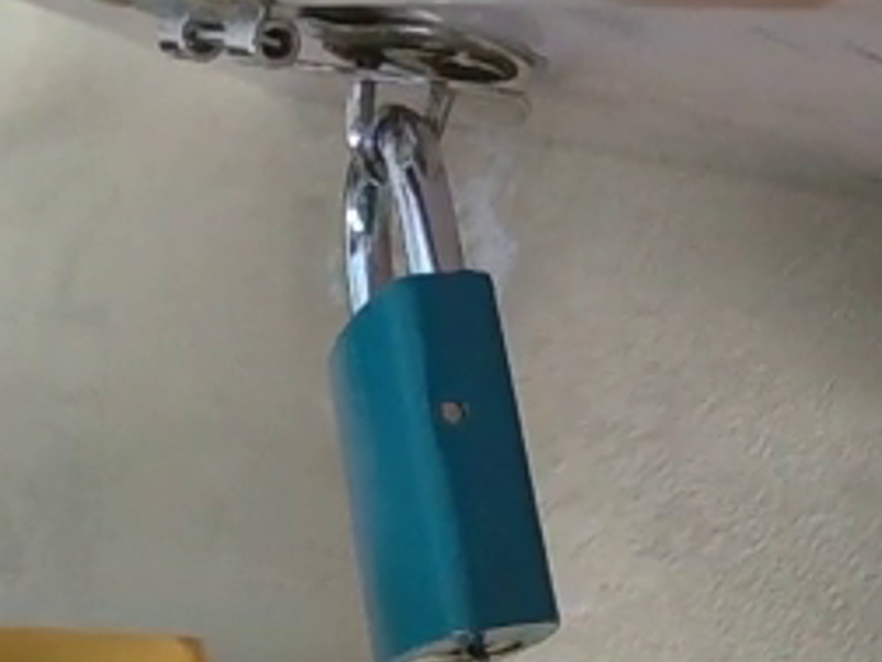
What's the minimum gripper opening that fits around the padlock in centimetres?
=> 1.3
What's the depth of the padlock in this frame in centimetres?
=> 8.8
